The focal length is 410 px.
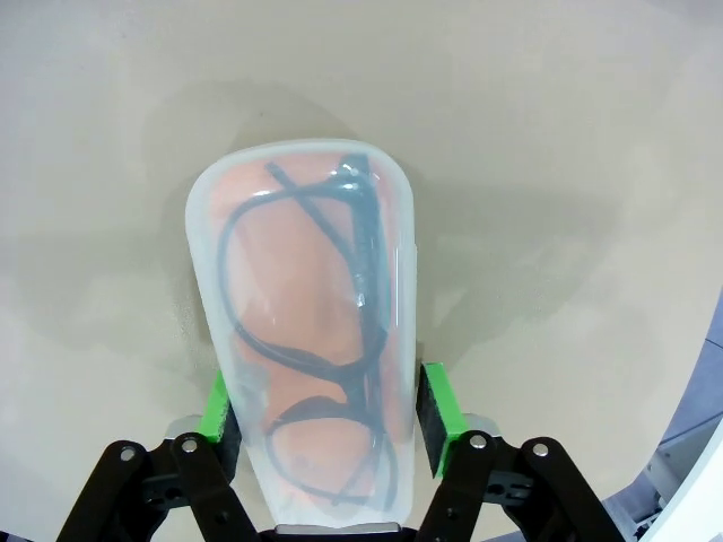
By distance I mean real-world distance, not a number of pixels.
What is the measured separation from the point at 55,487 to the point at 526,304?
0.28 metres

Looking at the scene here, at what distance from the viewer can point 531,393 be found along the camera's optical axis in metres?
0.17

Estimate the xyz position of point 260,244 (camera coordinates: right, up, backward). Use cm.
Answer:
(-2.8, 1.0, -11.1)

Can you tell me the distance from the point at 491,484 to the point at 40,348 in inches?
7.07

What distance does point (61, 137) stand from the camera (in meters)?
0.11

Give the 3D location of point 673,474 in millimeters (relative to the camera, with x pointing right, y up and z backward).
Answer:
(475, -299, -439)

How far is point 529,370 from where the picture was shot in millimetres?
169

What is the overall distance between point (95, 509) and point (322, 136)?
0.12 metres

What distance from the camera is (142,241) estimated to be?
4.91 inches

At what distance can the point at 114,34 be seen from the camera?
96 millimetres

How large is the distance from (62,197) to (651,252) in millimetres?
240

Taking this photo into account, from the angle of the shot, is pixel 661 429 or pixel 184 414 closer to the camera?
pixel 184 414

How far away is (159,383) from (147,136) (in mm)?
96

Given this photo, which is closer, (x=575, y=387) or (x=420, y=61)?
(x=420, y=61)

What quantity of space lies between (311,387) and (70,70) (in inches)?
5.24

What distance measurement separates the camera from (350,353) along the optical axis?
0.400 ft

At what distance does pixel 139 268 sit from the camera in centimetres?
12.8

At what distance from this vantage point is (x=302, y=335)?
119mm

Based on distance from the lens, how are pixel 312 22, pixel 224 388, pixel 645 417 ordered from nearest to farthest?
pixel 312 22, pixel 224 388, pixel 645 417

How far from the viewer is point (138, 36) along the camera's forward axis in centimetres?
9.8

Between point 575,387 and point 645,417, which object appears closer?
point 575,387

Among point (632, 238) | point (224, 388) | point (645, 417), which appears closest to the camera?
point (224, 388)

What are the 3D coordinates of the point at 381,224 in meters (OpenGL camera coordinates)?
(0.005, 0.015, -0.112)
